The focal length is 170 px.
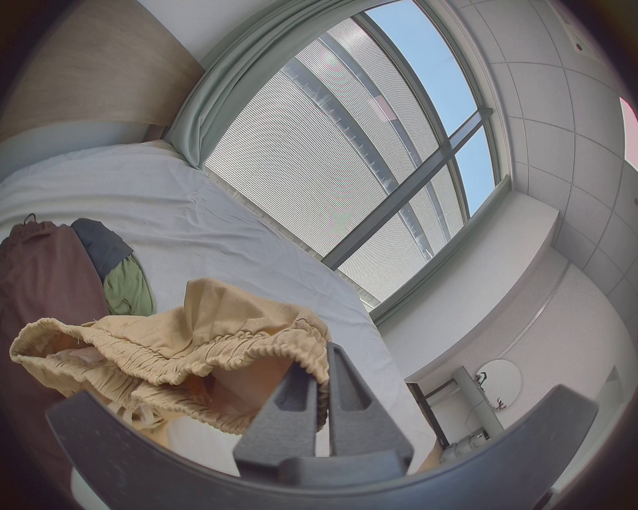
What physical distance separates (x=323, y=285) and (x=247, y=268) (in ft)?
1.92

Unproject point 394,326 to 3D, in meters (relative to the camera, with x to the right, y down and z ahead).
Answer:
(0.907, 0.843, 1.861)

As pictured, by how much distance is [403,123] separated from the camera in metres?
1.10

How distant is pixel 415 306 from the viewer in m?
1.81

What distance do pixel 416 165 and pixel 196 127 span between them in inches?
67.44

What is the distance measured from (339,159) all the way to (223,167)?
2.667ft

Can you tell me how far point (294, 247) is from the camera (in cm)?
123.0

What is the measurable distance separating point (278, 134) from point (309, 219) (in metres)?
0.67

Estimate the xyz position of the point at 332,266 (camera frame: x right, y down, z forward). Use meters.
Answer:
(0.125, 0.094, 1.543)

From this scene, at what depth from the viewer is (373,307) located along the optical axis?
2032 millimetres

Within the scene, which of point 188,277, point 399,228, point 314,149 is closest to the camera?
point 188,277

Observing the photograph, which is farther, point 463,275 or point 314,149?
point 463,275

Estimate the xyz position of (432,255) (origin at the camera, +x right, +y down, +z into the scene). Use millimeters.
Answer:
(1386, -6, 1865)

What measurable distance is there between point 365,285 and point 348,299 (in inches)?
23.34

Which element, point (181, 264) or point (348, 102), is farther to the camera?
point (348, 102)

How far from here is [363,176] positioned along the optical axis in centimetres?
128.7

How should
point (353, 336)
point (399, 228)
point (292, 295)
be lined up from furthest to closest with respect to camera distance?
point (399, 228) > point (353, 336) > point (292, 295)

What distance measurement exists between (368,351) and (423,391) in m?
1.89

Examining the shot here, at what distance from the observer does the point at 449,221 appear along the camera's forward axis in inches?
65.71

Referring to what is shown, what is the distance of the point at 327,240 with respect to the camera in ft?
5.05

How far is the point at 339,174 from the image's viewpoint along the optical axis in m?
1.23

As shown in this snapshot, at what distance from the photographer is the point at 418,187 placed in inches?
51.83

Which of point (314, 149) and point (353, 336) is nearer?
point (353, 336)
